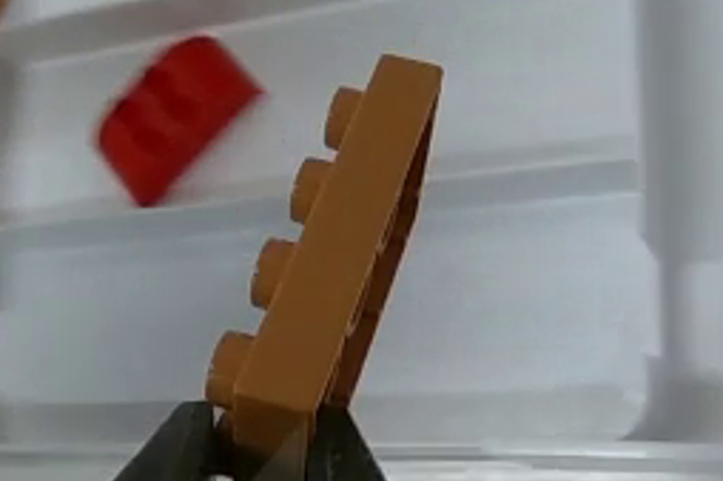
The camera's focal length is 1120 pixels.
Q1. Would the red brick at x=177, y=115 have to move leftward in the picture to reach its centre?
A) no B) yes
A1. A

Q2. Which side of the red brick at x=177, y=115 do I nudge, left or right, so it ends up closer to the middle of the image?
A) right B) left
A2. B

